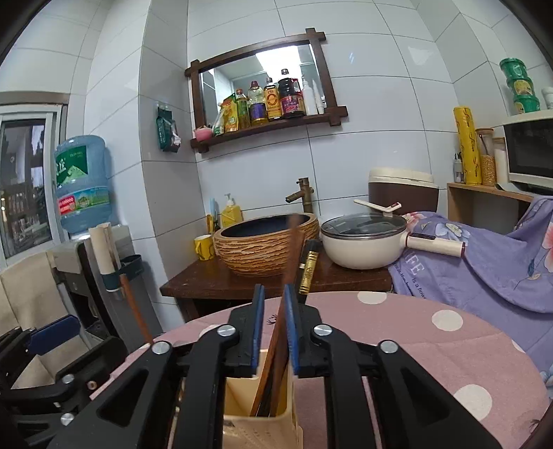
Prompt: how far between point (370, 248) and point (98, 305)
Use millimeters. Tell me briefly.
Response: Straight-line distance, point (370, 248) to point (98, 305): 929 millimeters.

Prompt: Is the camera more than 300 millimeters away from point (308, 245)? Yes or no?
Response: No.

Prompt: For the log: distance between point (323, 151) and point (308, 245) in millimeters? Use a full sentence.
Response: The distance separating point (323, 151) and point (308, 245) is roughly 876 millimeters.

